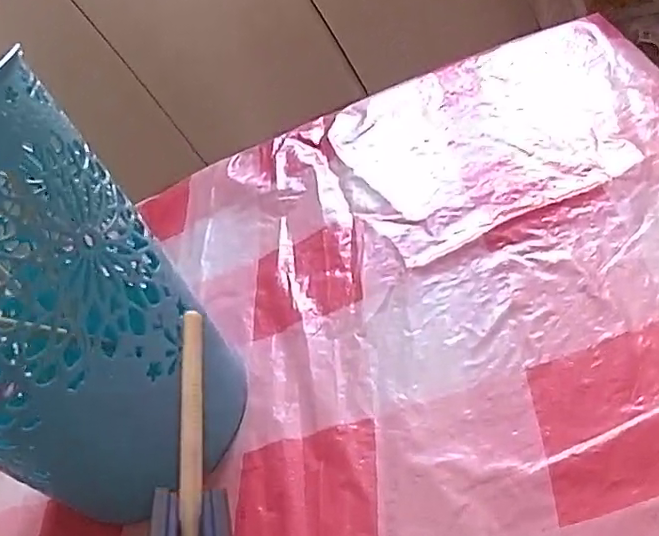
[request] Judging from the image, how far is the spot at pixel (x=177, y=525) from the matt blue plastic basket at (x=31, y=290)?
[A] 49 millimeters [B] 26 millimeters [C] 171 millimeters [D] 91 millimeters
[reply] D
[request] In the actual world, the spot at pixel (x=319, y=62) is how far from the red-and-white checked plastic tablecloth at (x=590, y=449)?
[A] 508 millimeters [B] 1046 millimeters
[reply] B
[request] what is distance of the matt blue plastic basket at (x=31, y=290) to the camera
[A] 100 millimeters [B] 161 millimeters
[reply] B
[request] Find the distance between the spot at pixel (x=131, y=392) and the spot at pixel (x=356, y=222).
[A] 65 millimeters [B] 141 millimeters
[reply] B
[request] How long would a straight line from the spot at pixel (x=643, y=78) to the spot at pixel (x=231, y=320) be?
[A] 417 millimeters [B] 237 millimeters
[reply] B
